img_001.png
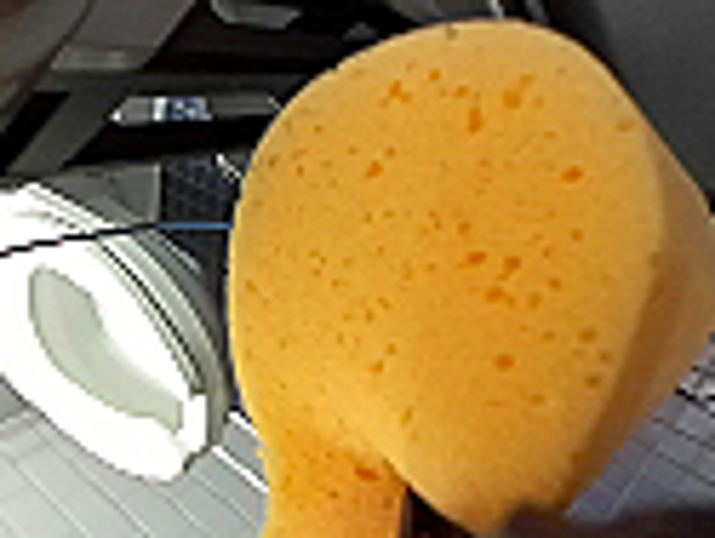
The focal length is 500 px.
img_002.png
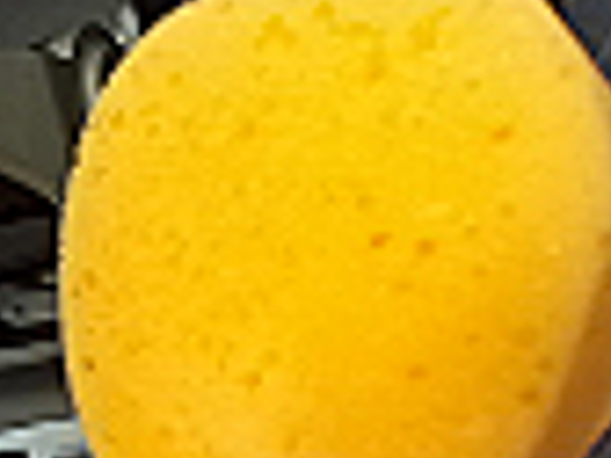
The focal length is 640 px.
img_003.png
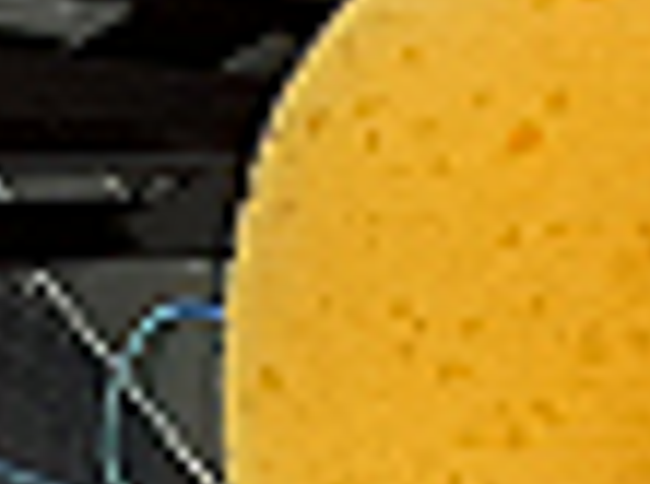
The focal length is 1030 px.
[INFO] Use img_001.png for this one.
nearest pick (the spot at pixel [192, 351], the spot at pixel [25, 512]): the spot at pixel [192, 351]
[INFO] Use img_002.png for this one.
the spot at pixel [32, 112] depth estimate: 29.5 centimeters
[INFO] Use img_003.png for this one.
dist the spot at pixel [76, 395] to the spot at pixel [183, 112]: 88.0 centimeters
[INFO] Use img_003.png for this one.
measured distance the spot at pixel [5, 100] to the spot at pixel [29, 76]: 0.7 centimeters
